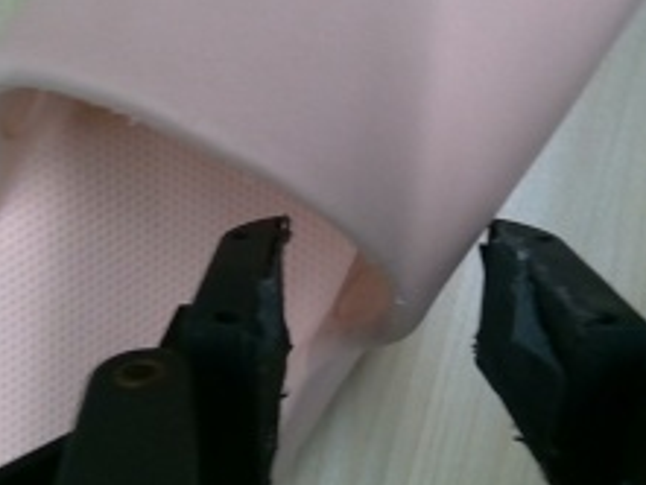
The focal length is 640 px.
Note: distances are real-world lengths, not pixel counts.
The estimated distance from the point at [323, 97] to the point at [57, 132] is 3.2 inches.
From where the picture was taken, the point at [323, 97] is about 3.7 inches away.
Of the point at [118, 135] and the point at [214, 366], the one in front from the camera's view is the point at [214, 366].
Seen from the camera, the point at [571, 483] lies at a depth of 3.2 inches.
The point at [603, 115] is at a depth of 6.1 inches.
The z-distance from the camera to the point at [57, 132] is 5.8 inches.
